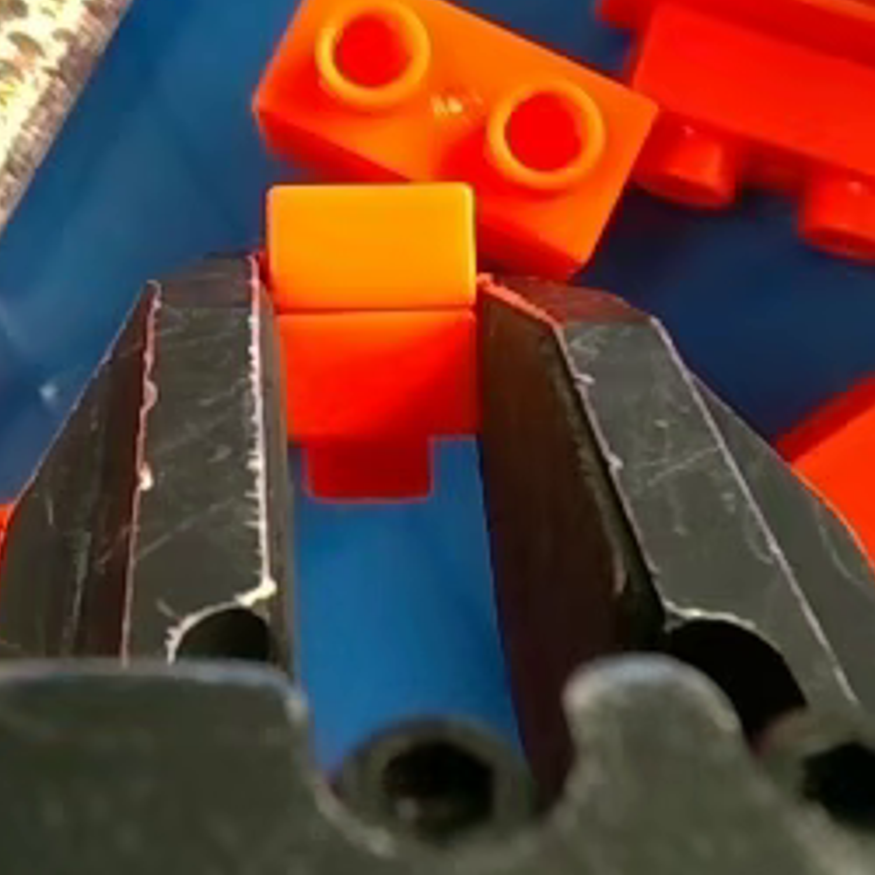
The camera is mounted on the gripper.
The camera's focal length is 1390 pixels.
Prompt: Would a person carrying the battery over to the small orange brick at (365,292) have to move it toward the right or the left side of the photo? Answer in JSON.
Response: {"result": "right"}

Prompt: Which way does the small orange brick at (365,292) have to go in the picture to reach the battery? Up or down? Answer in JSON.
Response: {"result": "up"}

